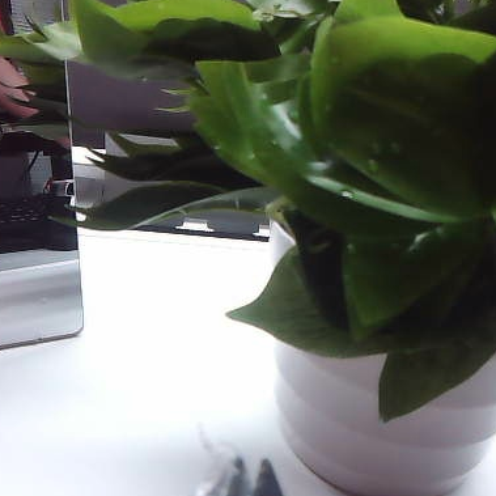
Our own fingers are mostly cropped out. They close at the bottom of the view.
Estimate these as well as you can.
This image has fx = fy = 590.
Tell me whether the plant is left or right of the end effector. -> right
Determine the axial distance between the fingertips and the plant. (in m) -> ~0.085 m
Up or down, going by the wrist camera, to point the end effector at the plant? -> up
